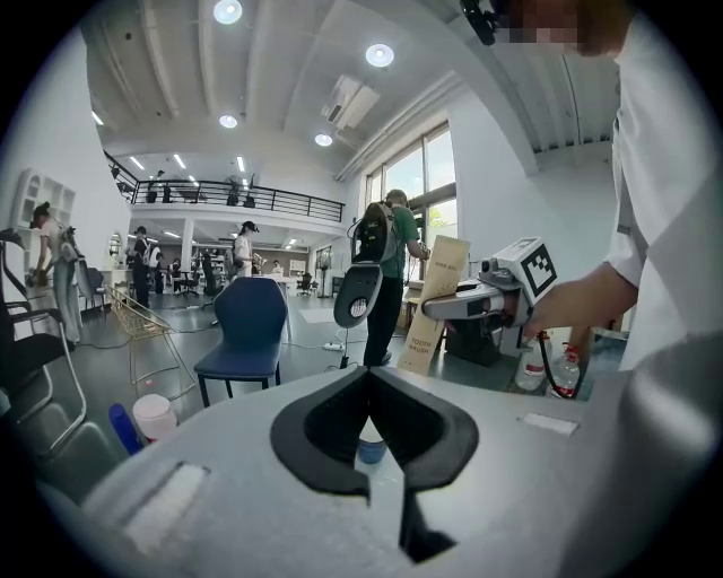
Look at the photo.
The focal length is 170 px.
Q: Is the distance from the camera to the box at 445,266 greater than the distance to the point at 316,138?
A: nope
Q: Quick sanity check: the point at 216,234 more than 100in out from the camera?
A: yep
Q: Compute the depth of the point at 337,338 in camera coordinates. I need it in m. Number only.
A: 2.248
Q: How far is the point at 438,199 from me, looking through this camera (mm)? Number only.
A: 3086
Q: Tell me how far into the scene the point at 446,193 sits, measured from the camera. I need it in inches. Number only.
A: 114.4
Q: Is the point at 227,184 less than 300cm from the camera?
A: nope
